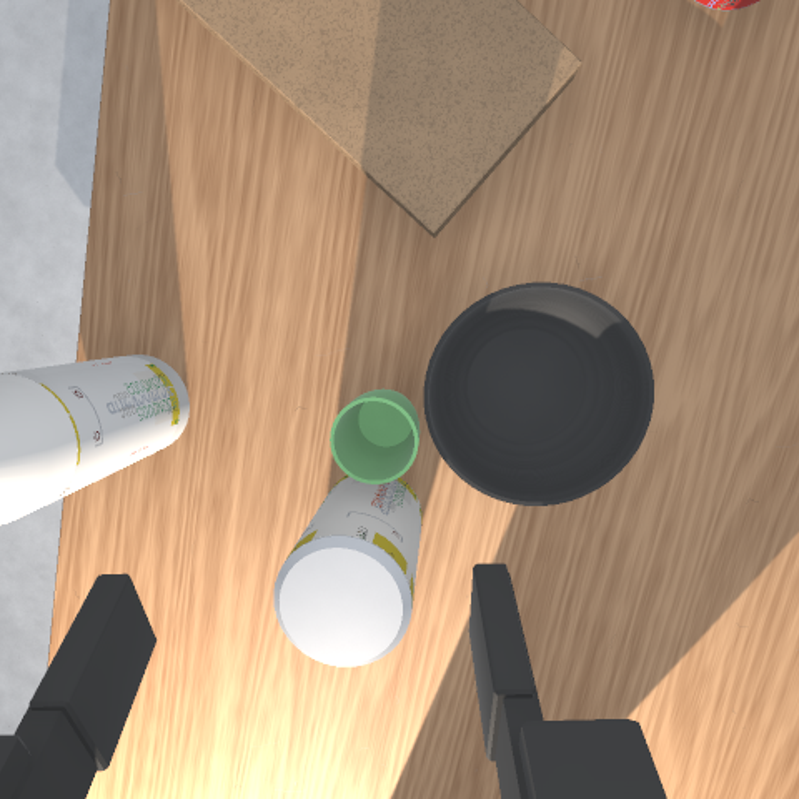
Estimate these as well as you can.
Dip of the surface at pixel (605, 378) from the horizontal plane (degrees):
48
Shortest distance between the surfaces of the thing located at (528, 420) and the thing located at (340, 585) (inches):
1.5
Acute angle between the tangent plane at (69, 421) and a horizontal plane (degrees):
90
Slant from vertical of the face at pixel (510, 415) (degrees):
90
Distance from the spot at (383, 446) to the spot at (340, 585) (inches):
4.9
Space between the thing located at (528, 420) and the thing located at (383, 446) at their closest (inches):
0.2
